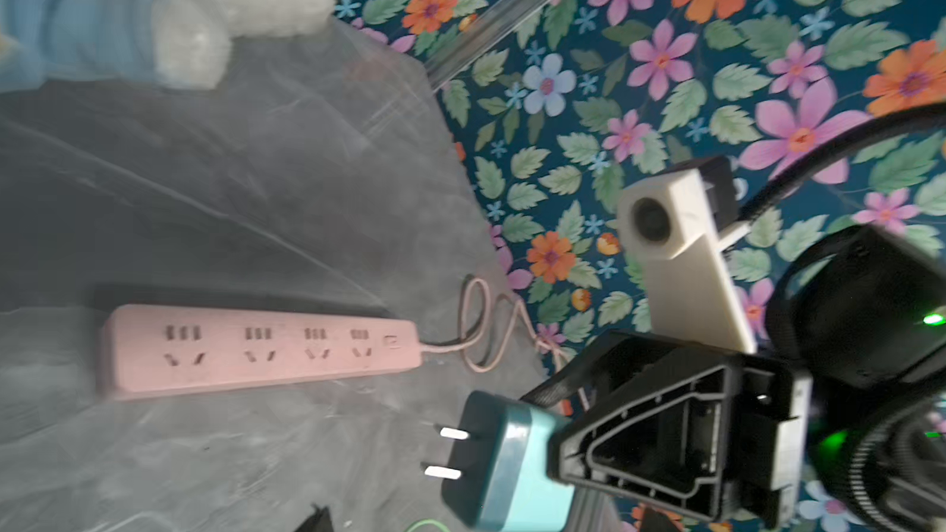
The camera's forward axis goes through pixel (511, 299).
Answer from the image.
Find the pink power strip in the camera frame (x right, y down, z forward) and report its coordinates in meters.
(-0.175, 0.022, 0.216)

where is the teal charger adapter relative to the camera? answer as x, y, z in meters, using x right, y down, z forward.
(0.003, 0.056, 0.125)

